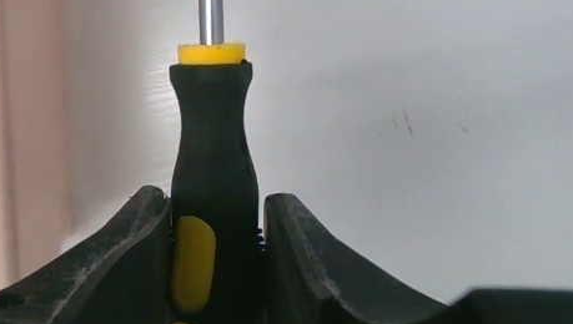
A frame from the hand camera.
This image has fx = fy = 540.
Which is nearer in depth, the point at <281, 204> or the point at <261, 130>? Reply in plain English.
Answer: Going with the point at <281, 204>.
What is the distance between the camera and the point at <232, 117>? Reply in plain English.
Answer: Depth: 121 mm.
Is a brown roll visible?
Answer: No.
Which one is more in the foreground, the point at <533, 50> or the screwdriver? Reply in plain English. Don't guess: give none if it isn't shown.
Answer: The closer one is the screwdriver.
